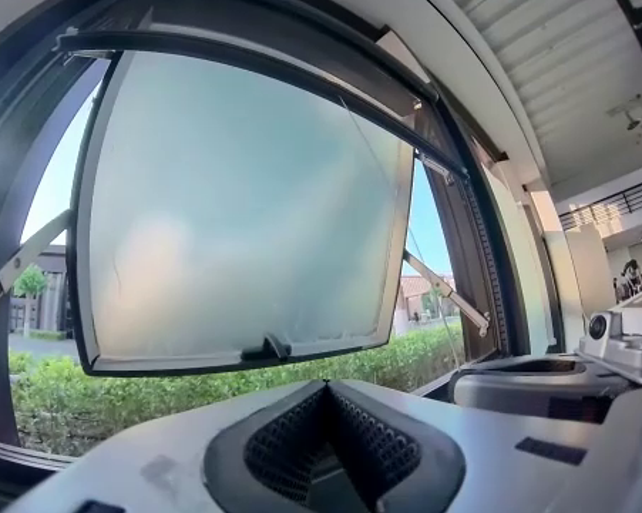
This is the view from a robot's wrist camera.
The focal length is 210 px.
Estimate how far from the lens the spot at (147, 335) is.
I'd estimate 0.347 m.
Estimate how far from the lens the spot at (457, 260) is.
I'd estimate 0.504 m.
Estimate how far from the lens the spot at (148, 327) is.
I'd estimate 0.350 m.
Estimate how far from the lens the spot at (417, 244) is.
I'd estimate 0.612 m.
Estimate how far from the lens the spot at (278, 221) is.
I'd estimate 0.484 m.
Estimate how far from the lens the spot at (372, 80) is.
I'd estimate 0.512 m.
